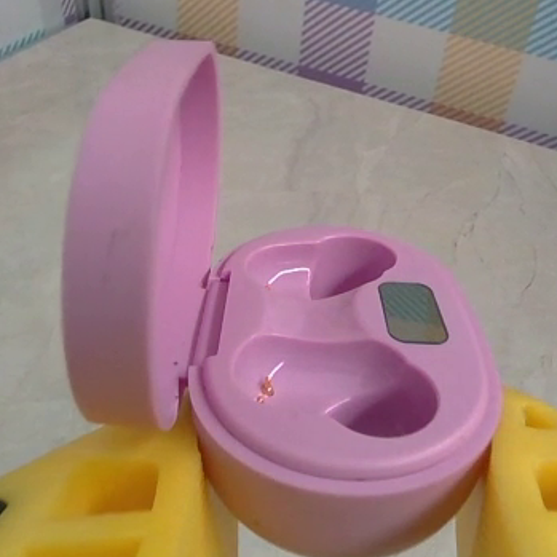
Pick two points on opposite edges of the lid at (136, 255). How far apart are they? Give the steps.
True size ~ 4.3 cm
Edge pixels: (120, 424), (158, 41)
Size in the image = sqrt((158 - 120)**2 + (424 - 41)**2) = 385 px
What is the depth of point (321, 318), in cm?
8.8
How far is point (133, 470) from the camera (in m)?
0.068
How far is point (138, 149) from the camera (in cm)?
5.6
